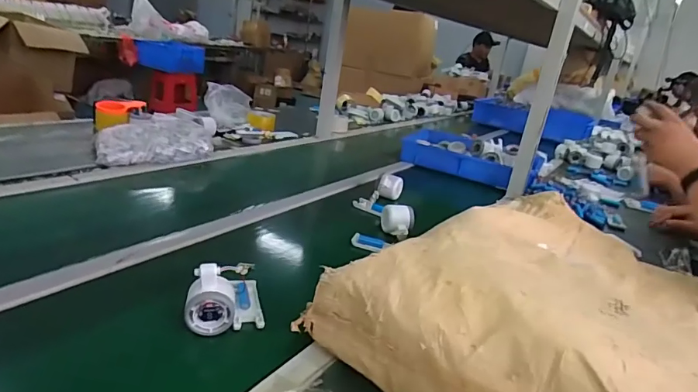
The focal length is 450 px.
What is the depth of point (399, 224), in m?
0.872
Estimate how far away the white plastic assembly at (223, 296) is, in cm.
58.8
